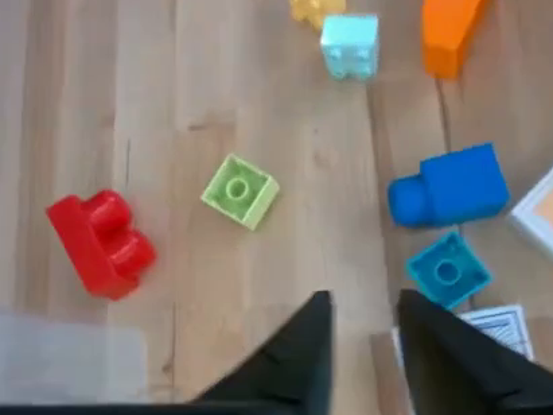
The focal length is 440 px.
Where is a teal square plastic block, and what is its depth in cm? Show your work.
Pixel: (350, 31)
Edge pixels: (320, 47), (378, 47)
Span in pixels = 378 - 320 = 58 px
Actual span ≈ 3.4 cm
Depth = focal length × actual span / span in pixels = 440 × 3.4 / 58 = 25.8 cm
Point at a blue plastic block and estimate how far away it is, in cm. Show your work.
Pixel: (455, 194)
Edge pixels: (389, 207), (502, 176)
Span in pixels = √((502 - 389)² + (207 - 176)²) = 117 px
Actual span ≈ 5.9 cm
Depth = focal length × actual span / span in pixels = 440 × 5.9 / 117 = 22.2 cm
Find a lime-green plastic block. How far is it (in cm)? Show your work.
Pixel: (242, 189)
Edge pixels: (215, 175), (268, 207)
Span in pixels = √((268 - 215)² + (207 - 175)²) = 62 px
Actual span ≈ 3.6 cm
Depth = focal length × actual span / span in pixels = 440 × 3.6 / 62 = 25.5 cm
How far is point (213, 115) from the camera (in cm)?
29.3
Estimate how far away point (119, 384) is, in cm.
26.4
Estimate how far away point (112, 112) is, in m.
0.307
